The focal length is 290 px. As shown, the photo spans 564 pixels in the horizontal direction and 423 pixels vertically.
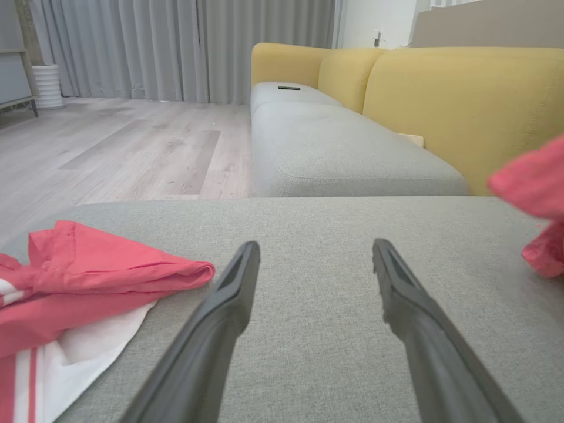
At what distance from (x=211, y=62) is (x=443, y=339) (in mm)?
3996

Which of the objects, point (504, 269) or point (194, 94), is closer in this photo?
point (504, 269)

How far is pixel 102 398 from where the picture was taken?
0.195m

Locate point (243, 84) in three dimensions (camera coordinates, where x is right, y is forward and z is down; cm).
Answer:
(-46.7, 368.0, -156.9)

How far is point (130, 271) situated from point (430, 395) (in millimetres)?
238

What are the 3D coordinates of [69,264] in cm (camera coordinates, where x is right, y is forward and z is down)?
(-17.5, 25.0, 4.4)

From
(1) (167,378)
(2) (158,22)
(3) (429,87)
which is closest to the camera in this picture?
(1) (167,378)

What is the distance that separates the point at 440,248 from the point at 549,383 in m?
0.173

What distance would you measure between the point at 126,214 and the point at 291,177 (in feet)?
1.232

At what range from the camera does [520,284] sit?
11.25 inches

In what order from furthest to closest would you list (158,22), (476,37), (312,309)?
(158,22) > (476,37) > (312,309)

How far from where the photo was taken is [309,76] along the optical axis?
2787 mm

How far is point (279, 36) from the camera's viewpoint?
3463mm

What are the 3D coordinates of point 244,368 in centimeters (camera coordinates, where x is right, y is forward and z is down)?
(-2.8, 21.2, 11.7)

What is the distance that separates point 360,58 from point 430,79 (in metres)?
0.834

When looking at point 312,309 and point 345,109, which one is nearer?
point 312,309

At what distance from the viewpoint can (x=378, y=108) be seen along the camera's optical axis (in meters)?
1.467

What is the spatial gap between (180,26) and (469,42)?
3149mm

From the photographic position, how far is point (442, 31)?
56.27 inches

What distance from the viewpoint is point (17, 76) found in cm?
232.6

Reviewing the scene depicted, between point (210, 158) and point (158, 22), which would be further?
point (158, 22)

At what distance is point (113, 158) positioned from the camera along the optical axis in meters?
1.738

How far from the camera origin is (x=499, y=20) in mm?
1059
